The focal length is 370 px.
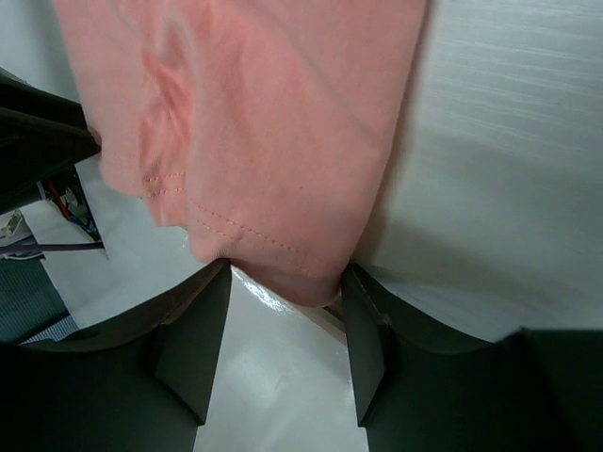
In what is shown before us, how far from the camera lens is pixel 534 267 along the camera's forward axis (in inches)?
3.96

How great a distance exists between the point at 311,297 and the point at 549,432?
0.380ft

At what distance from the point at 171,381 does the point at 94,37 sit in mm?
183

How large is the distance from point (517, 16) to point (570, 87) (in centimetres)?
1.9

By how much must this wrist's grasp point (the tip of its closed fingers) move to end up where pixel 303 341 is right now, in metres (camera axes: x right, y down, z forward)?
(0.007, 0.041, 0.044)

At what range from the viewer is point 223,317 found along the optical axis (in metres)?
0.14

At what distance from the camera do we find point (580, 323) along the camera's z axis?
99mm

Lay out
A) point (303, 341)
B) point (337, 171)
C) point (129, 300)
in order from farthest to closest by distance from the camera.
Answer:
1. point (129, 300)
2. point (303, 341)
3. point (337, 171)

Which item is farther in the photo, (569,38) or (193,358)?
(193,358)

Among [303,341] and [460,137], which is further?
[303,341]

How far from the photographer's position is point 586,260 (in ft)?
0.30

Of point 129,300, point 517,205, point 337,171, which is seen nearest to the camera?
point 517,205

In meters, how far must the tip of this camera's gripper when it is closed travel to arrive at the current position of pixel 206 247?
0.04

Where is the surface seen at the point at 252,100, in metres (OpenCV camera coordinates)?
(-0.017, -0.046, 0.129)

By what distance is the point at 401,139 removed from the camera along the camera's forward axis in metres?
0.11

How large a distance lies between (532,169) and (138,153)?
0.559 feet

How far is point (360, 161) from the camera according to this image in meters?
0.12

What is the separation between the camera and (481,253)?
109mm

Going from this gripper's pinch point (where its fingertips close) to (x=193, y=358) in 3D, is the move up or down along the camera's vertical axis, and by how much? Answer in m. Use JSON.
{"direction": "down", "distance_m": 0.020}

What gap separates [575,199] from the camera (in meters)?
0.09

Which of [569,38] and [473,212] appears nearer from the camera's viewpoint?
[569,38]

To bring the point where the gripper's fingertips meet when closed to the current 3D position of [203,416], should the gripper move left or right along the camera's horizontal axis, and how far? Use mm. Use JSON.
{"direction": "left", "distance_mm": 25}

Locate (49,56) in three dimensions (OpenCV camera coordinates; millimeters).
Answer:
(-179, -124, 258)

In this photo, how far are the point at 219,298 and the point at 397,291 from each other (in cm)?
6.7

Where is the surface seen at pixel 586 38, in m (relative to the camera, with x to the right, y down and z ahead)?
(0.057, -0.039, 0.073)

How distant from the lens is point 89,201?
330 mm
